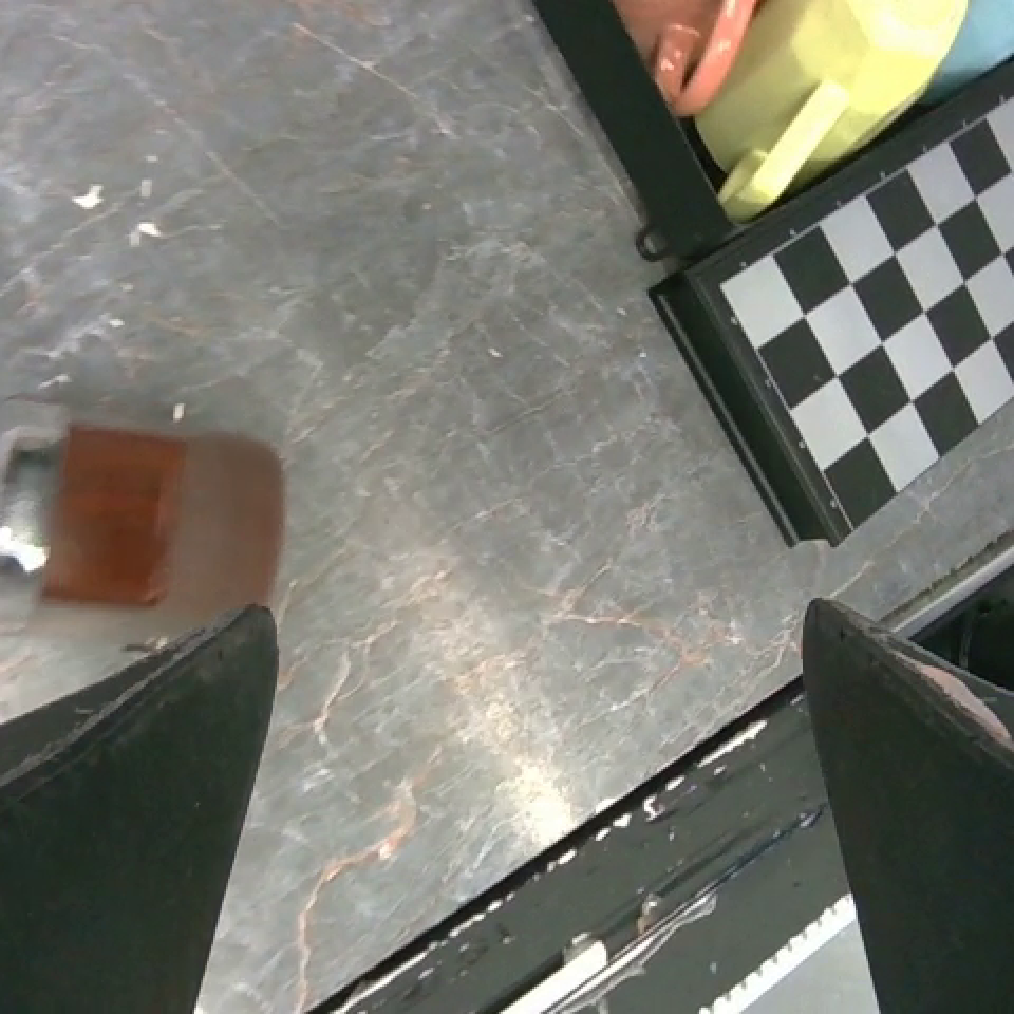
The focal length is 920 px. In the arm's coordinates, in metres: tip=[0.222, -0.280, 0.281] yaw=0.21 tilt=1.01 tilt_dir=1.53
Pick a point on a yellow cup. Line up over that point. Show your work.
Yellow cup: pixel (839, 58)
Spot straight below the gripper: (313, 598)
Error right in the picture ≈ 0.192 m
Error up in the picture ≈ 0.220 m
Picture right, in the arm's axes = (cos(yaw), sin(yaw)) = (cos(0.21), sin(0.21)) = (0.978, 0.208)
Picture up, in the arm's axes = (-sin(yaw), cos(yaw)) = (-0.208, 0.978)
Move = error right * picture right + error up * picture up = 0.192 * (0.978, 0.208) + 0.220 * (-0.208, 0.978) = (0.142, 0.255) m
Goal = tip + move = (0.222, -0.280) + (0.142, 0.255) = (0.364, -0.025) m
Distance to move = sqrt(0.142^2 + 0.255^2) = 0.292 m
Lined up before moving (within 0.02 m)? 0.292 >= 0.02, so no
